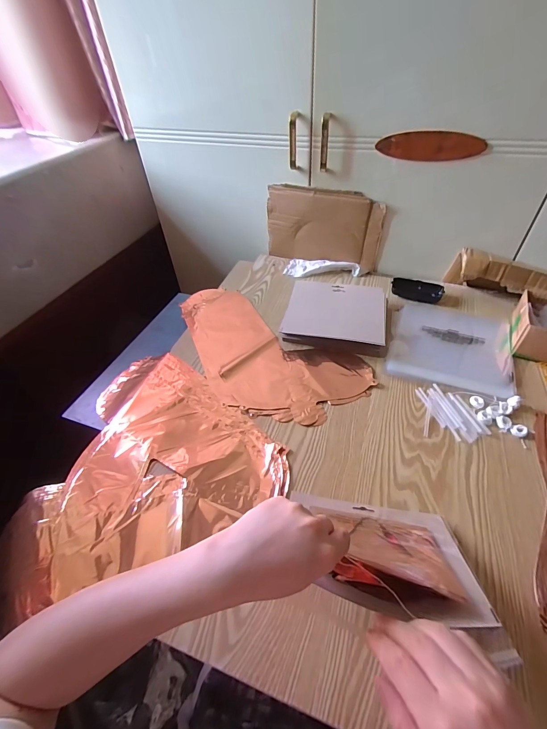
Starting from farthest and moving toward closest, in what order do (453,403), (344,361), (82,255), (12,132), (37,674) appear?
(12,132)
(82,255)
(344,361)
(453,403)
(37,674)

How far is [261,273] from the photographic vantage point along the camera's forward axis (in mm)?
862

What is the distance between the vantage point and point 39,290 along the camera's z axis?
928 mm

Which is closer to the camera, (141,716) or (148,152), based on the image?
(141,716)

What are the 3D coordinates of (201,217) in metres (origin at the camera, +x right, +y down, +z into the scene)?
(-0.213, -0.433, 0.979)

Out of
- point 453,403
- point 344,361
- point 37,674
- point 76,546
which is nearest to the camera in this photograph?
point 37,674

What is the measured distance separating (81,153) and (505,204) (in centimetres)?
106.0

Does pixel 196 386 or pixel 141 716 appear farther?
pixel 141 716

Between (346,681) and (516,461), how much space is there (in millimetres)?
365

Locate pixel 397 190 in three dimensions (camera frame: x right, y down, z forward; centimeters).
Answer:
(27.2, -38.2, 72.7)

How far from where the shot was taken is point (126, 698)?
696 mm

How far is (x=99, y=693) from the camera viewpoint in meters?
0.655

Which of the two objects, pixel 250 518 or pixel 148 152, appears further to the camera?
pixel 148 152

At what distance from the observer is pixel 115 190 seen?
3.375 ft

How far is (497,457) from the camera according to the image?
489mm

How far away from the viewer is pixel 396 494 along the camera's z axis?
457 mm

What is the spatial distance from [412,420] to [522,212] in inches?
20.33

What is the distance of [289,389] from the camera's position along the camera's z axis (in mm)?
590

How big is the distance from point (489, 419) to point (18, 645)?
61.8 centimetres

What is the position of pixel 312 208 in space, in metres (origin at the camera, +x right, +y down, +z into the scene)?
(0.093, -0.370, 0.783)

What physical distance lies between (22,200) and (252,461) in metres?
0.847

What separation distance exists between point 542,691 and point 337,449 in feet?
1.021

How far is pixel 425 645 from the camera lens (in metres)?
0.227
